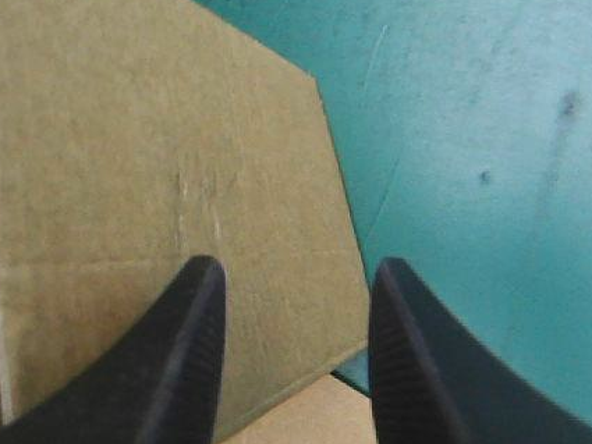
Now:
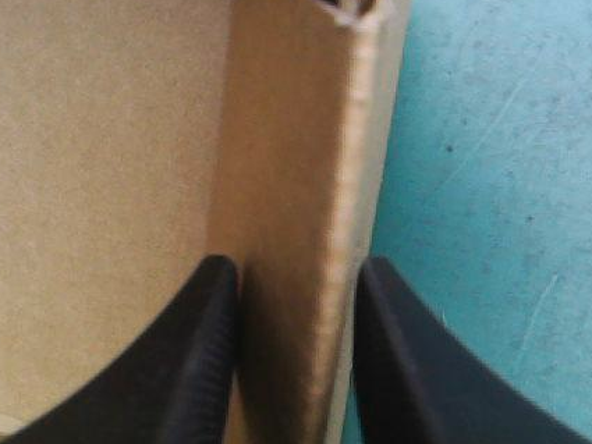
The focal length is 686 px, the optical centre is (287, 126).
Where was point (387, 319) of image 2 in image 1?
on the gripper
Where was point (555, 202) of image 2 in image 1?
out of view
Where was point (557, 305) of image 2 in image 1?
[389, 47]
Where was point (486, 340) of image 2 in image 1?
[340, 84]
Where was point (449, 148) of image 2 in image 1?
out of view
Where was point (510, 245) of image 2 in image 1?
[352, 10]
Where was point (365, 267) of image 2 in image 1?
on the gripper
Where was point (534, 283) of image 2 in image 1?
[371, 34]
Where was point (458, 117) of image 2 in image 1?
out of view
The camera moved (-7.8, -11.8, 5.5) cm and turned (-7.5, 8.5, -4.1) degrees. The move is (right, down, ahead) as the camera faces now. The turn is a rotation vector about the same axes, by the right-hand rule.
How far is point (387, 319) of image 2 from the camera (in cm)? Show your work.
In image 1: it moves with the camera, so can't triangulate
Estimated depth ~ 9.6 cm
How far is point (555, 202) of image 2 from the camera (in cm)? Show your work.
In image 1: out of view, so can't triangulate
Estimated depth ~ 20.9 cm
